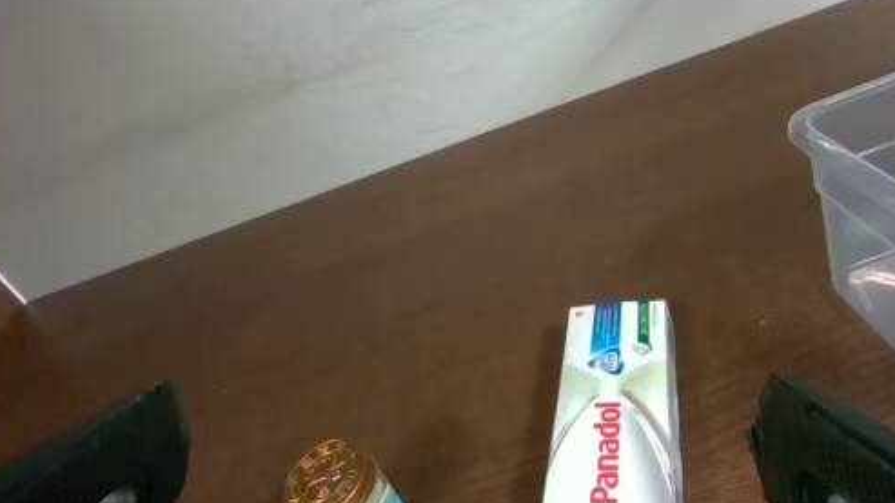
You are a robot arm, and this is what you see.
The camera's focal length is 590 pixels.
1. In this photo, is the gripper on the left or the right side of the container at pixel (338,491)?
right
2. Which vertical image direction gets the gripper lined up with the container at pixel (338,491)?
down
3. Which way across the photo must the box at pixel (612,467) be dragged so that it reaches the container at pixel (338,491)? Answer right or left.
left
